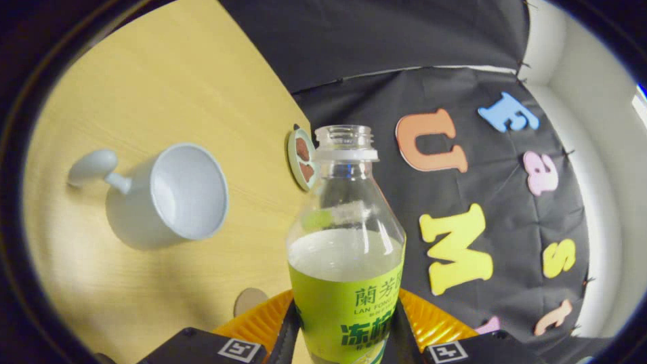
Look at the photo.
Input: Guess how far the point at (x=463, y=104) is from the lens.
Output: roughly 802mm
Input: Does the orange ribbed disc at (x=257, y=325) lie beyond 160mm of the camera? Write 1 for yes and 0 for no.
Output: 0
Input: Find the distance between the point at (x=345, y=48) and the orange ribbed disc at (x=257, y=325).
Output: roughly 989mm
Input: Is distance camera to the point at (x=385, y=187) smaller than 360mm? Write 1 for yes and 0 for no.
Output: 0
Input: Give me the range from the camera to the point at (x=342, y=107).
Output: roughly 888mm
